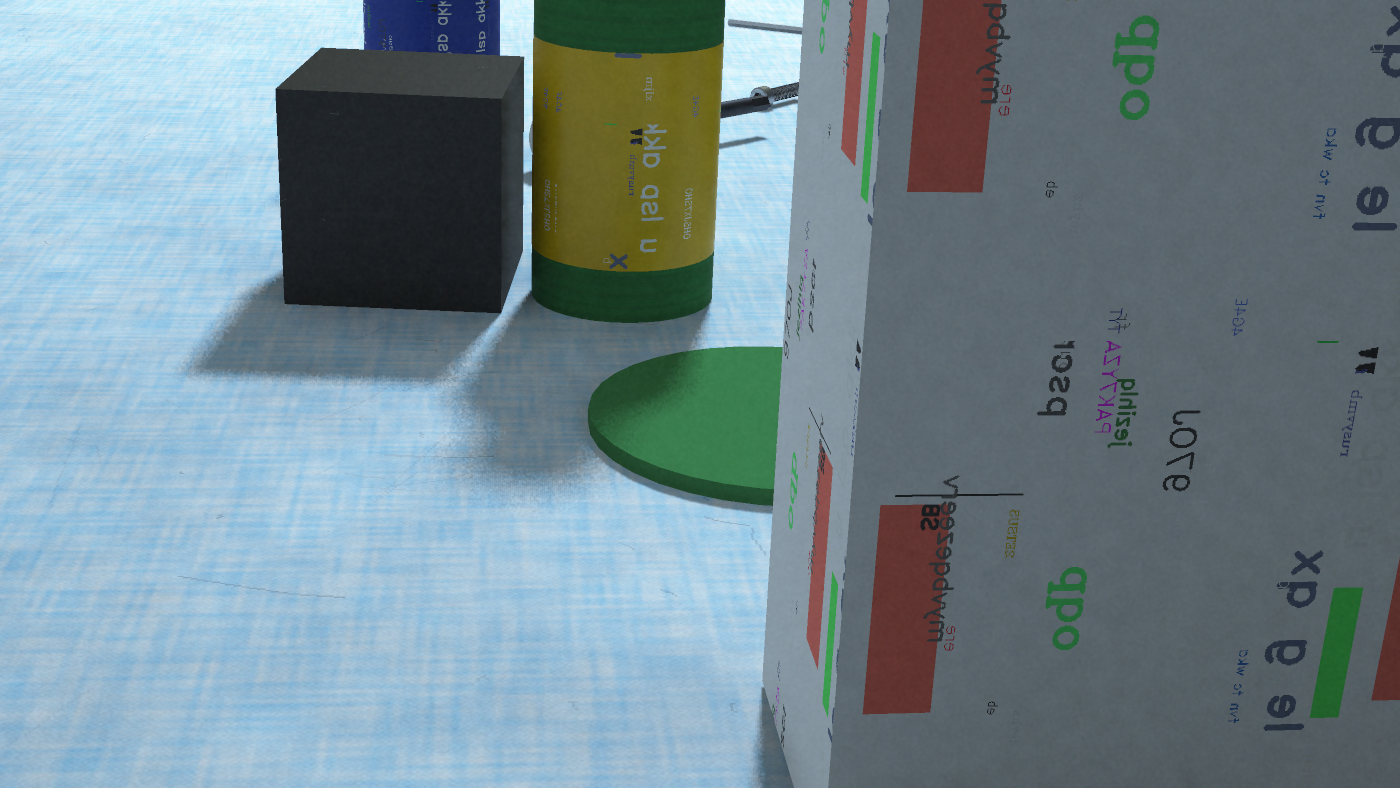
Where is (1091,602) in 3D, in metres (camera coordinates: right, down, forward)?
(0.056, 0.030, 0.260)

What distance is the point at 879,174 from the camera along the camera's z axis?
23.3 centimetres

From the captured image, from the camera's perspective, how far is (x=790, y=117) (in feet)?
2.508

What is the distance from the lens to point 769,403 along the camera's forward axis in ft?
1.458

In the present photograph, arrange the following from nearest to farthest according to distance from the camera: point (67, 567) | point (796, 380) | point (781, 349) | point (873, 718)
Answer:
point (873, 718) < point (796, 380) < point (67, 567) < point (781, 349)

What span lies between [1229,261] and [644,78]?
10.39 inches

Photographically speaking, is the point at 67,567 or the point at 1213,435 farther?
the point at 67,567

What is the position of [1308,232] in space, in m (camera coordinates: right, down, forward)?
(0.081, -0.022, 0.243)

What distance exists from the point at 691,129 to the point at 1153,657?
0.265 metres

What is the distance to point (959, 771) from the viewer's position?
268mm

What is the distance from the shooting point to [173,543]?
36.9 cm

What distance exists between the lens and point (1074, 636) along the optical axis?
0.859 feet

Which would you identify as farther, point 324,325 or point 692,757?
point 324,325

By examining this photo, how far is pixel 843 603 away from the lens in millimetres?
255

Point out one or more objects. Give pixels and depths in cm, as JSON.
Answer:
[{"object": "cube", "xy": [401, 179], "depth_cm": 49.8}]

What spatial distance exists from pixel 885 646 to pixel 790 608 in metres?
0.040

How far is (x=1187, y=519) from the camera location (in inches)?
10.12

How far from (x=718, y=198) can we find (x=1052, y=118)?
0.407 meters
